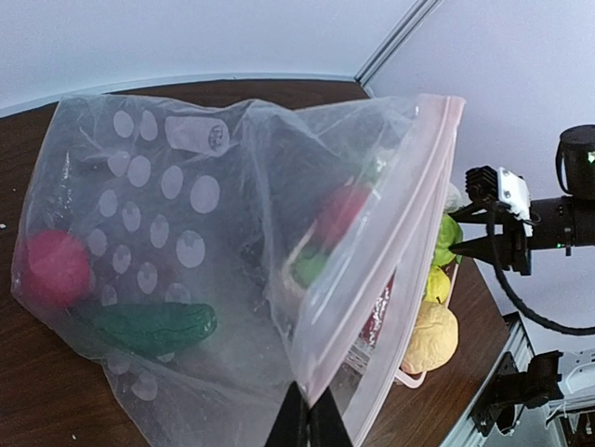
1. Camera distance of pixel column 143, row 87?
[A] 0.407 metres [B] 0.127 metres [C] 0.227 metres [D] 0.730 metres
[A]
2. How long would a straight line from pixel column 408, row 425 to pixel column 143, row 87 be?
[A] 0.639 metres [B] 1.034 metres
[A]
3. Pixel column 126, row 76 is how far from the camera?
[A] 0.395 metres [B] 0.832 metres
[A]
